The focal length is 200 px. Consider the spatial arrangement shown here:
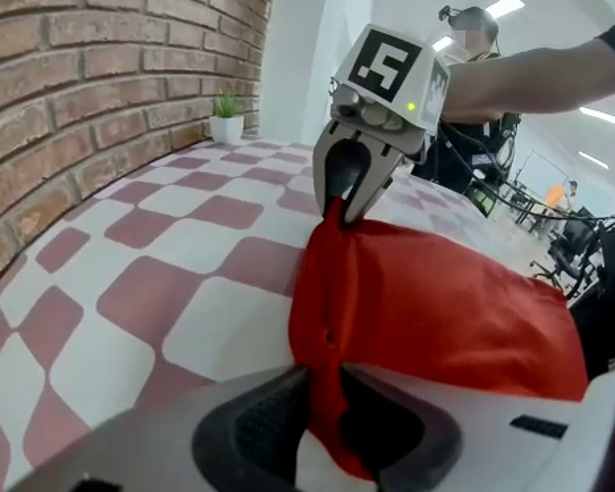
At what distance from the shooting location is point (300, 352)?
0.125m

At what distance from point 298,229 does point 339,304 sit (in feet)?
0.400

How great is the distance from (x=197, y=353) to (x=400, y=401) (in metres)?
0.126

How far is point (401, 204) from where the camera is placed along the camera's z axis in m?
0.363

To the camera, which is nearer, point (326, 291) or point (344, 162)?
point (326, 291)

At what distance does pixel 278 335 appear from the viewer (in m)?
0.137

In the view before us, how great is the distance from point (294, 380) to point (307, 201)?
0.823 feet

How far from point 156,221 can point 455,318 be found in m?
0.335

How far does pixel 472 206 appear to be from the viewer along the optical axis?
0.487 metres

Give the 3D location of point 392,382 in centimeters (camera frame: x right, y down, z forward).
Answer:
(3.8, 6.1, 7.3)

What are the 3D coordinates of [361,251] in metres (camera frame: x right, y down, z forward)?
(0.055, 0.006, 0.198)

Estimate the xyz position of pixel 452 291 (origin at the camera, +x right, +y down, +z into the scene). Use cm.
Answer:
(14.0, 4.1, 16.2)

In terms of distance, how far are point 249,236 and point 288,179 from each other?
0.177 metres

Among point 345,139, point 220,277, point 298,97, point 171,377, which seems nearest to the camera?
point 171,377

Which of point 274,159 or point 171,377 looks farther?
point 274,159

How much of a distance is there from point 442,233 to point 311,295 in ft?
0.928

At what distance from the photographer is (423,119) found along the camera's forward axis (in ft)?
0.460

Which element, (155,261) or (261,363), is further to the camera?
(155,261)

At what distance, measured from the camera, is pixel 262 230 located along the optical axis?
0.229m

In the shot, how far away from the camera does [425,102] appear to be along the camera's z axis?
12.7 centimetres

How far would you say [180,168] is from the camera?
0.341 meters

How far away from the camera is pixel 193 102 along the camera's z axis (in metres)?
0.416

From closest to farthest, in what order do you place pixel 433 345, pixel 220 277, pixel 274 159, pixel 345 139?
pixel 433 345
pixel 220 277
pixel 345 139
pixel 274 159
